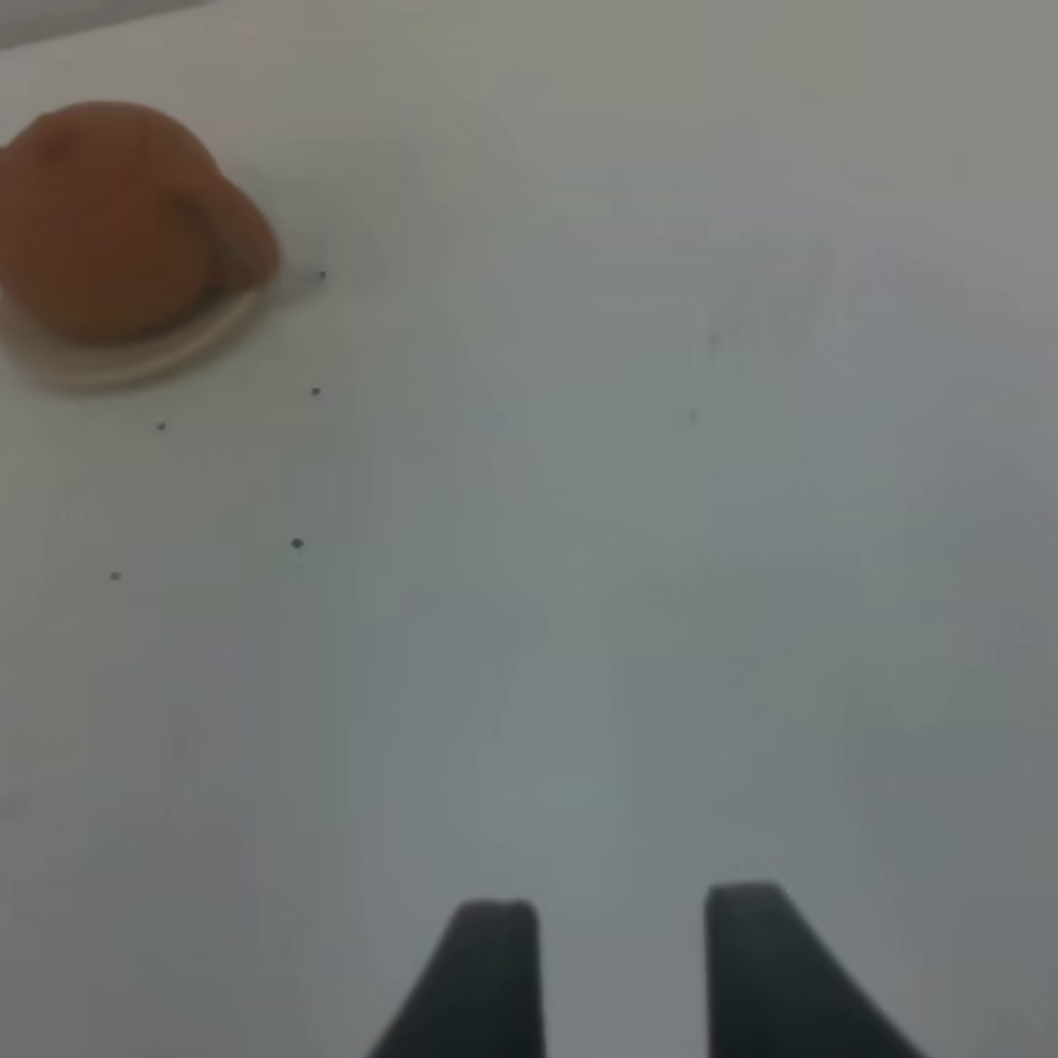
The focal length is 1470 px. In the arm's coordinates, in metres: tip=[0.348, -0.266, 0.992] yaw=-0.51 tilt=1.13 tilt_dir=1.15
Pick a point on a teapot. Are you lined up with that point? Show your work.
Teapot: at (107, 219)
Going straight down, the gripper lands: below the image
Error right in the image ≈ -0.176 m
Error up in the image ≈ 0.371 m
Image right, in the arm's axes = (cos(yaw), sin(yaw)) = (cos(-0.51), sin(-0.51)) = (0.873, -0.488)
Image up, in the arm's axes = (-sin(yaw), cos(yaw)) = (0.488, 0.873)
Move = error right * image right + error up * image up = -0.176 * (0.873, -0.488) + 0.371 * (0.488, 0.873) = (0.027, 0.410) m
New position = tip + move = (0.348, -0.266) + (0.027, 0.410) = (0.375, 0.144) m
Distance to move = sqrt(0.027^2 + 0.410^2) = 0.411 m
Lined up (within 0.02 m)? 0.411 >= 0.02, so no
